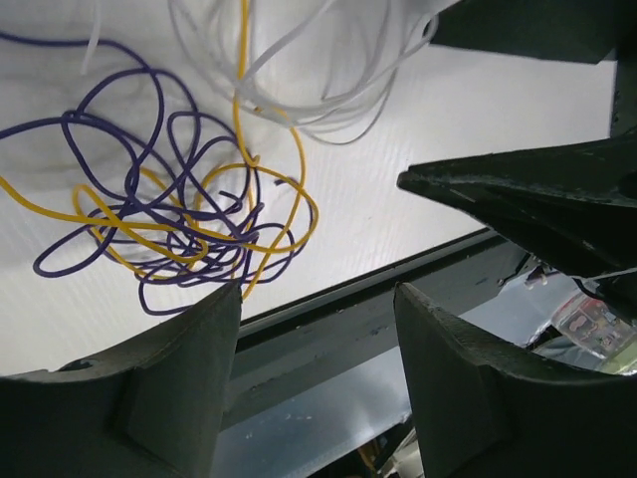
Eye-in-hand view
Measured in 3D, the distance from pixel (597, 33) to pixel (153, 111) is 17.2 cm.
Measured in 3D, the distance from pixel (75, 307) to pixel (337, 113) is 15.7 cm.
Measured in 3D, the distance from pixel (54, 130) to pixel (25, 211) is 3.6 cm.
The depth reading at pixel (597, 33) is 15.0 cm.
